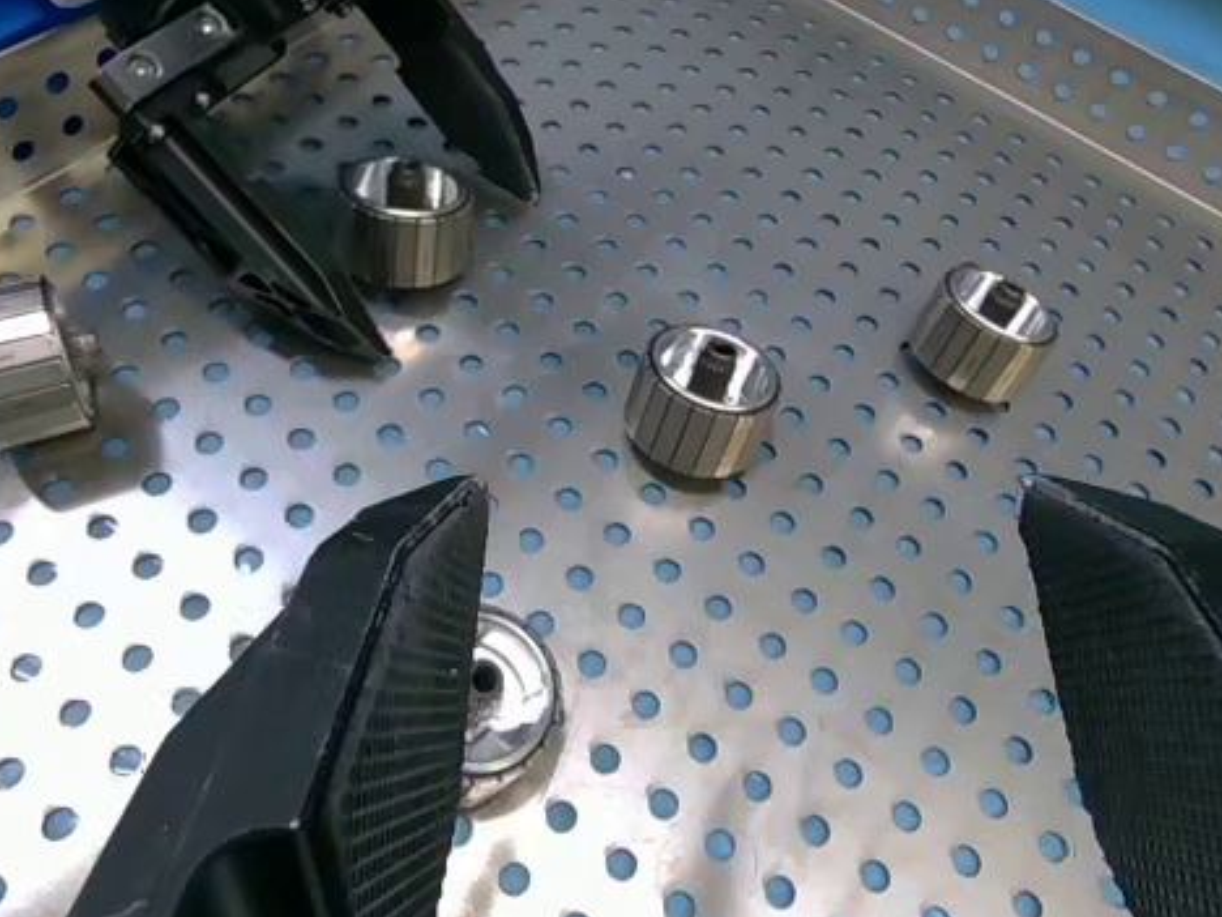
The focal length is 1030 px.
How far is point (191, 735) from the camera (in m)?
0.066
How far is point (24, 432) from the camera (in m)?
0.217
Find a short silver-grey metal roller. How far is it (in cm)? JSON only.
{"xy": [411, 207], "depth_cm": 27.4}
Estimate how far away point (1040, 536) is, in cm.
10.1
